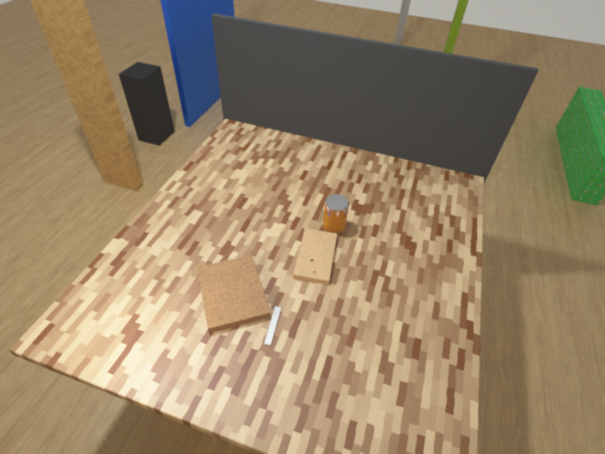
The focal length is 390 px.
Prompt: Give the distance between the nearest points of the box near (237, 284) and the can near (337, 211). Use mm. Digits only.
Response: 258

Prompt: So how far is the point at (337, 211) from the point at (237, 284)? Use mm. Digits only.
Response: 368

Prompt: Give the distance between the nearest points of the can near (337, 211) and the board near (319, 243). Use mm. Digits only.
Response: 11

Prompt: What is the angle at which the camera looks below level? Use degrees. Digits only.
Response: 46

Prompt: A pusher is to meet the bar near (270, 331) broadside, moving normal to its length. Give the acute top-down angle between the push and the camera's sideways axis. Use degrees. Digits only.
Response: 9

